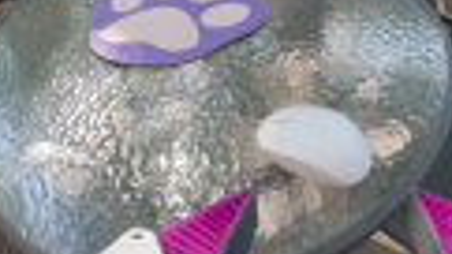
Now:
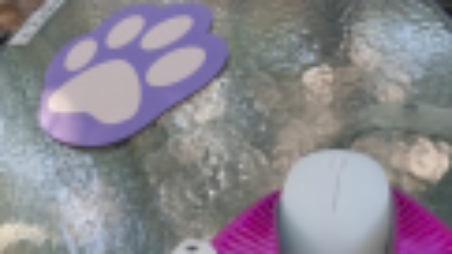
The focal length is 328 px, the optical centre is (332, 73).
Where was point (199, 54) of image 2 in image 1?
[244, 9]
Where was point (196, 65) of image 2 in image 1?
[243, 16]
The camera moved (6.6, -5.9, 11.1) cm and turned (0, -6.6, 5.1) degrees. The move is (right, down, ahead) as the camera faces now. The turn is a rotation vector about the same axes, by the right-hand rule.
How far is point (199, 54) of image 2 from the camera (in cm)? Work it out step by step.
Same point in image 1: (244, 9)
Lens distortion: too large to triangulate
Estimated depth ≈ 33.6 cm
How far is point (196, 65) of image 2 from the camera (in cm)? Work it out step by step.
Same point in image 1: (243, 16)
Lens distortion: too large to triangulate
Estimated depth ≈ 32.3 cm
